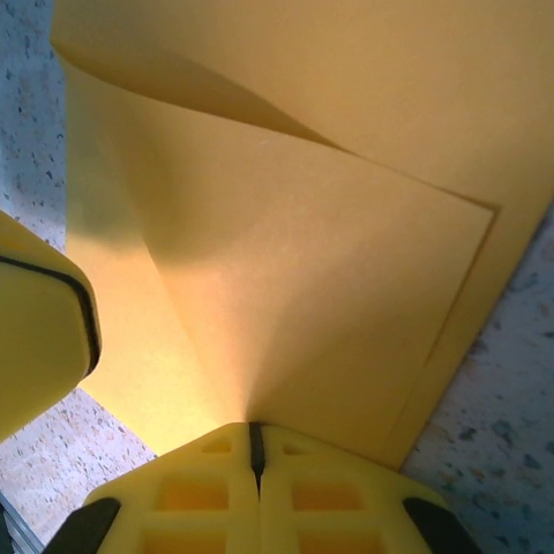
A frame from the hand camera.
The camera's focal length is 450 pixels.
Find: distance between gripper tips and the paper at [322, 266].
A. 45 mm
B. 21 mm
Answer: A.
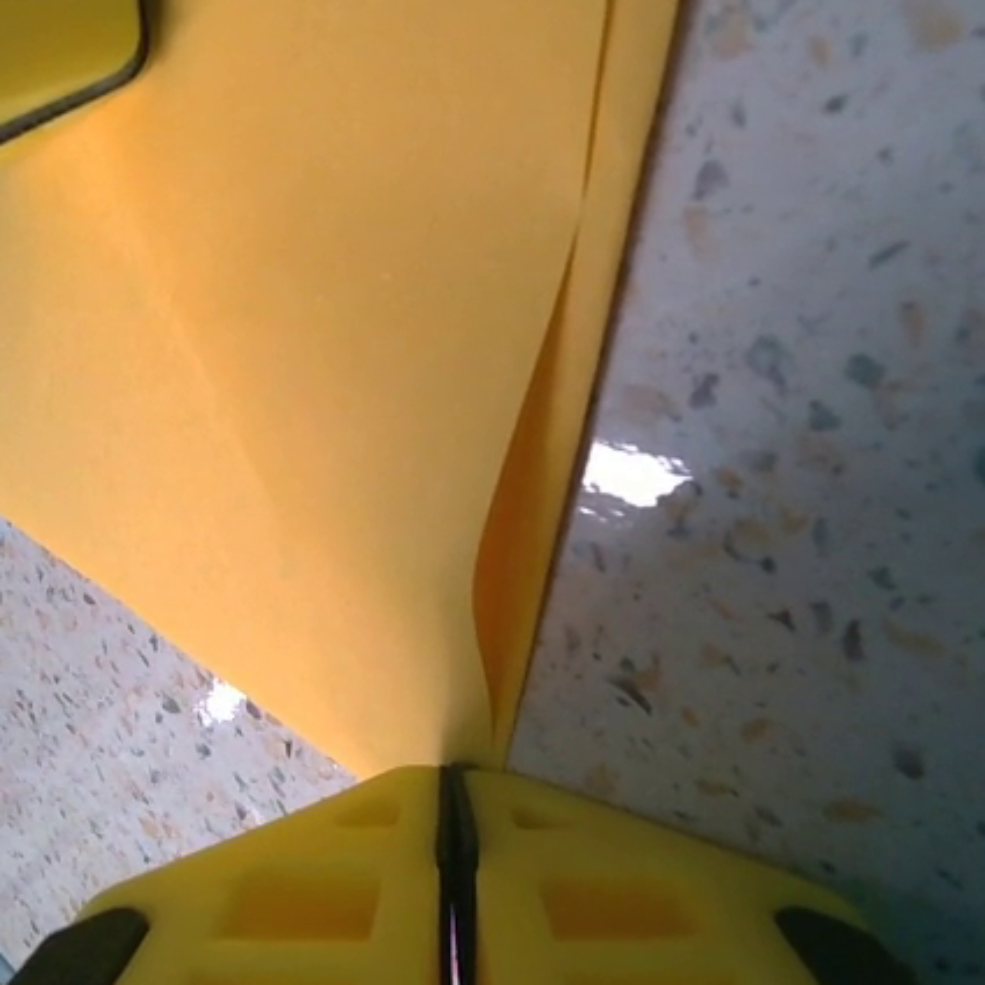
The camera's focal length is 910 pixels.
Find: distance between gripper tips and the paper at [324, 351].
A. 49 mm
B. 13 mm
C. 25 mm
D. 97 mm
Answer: A.
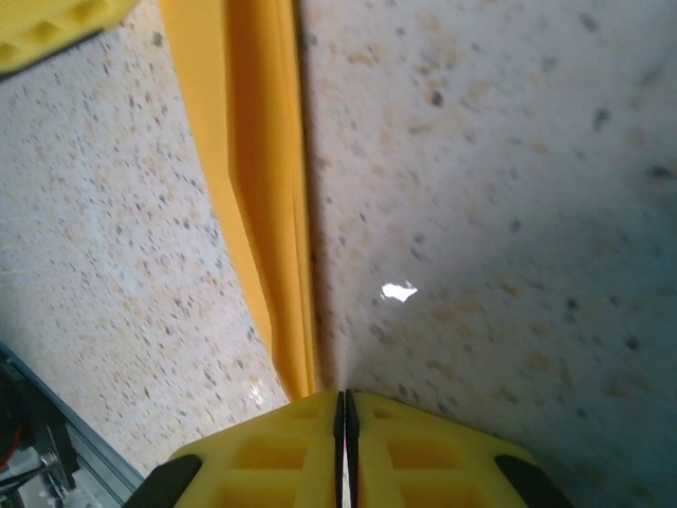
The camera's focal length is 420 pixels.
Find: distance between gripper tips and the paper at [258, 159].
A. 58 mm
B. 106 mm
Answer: A.
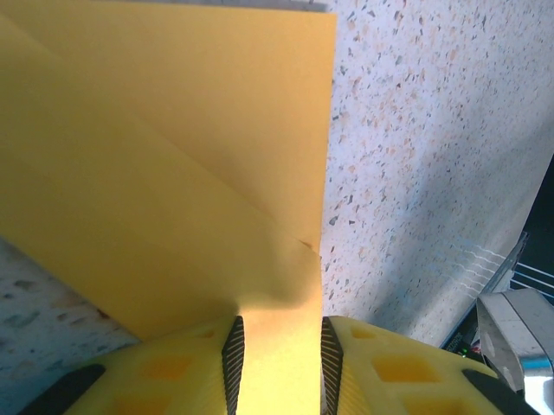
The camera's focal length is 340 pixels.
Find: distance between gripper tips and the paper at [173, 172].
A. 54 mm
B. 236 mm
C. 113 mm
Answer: A.
